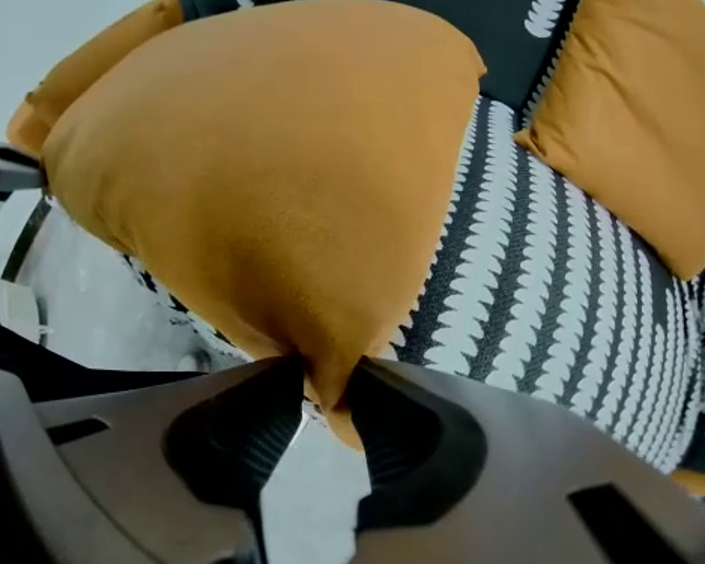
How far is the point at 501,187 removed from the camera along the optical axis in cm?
24.5

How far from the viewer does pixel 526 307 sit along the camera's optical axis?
20.3cm

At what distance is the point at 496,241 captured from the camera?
226 mm

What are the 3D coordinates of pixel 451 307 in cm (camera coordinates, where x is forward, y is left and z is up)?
(21.2, -9.4, -2.6)

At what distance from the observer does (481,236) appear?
22.9 centimetres

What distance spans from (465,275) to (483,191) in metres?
0.11

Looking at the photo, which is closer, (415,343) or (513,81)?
(415,343)

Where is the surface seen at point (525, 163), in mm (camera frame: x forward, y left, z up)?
(256, -250, 155)

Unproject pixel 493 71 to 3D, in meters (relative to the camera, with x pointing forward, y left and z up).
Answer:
(0.262, -0.260, 0.346)

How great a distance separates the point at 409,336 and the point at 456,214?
143 millimetres

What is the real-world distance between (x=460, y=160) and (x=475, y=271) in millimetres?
155

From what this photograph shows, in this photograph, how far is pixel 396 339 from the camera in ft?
0.67

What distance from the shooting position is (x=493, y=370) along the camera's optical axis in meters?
0.19

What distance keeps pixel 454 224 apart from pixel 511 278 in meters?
0.08

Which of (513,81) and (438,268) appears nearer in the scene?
(438,268)

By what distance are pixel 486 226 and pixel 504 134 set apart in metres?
0.19

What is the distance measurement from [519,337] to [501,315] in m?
0.03

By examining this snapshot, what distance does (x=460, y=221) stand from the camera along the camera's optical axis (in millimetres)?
236

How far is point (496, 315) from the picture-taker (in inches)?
8.04

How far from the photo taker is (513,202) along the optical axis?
9.33 inches
